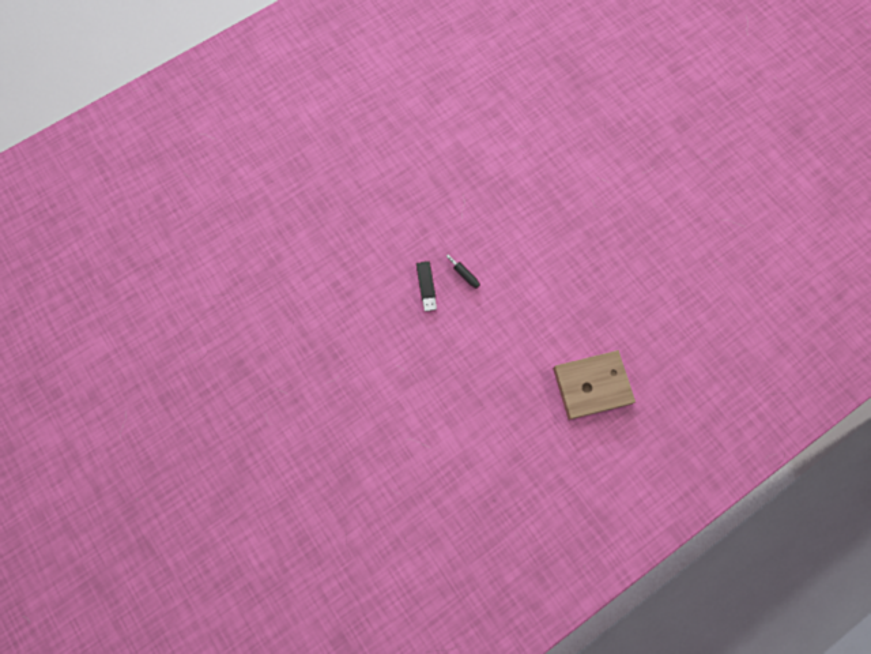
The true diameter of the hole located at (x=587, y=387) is 1.1 cm.
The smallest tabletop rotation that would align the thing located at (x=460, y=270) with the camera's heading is 44°.
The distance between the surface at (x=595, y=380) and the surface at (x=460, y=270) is 17.0 cm.
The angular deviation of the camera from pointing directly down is 16°.
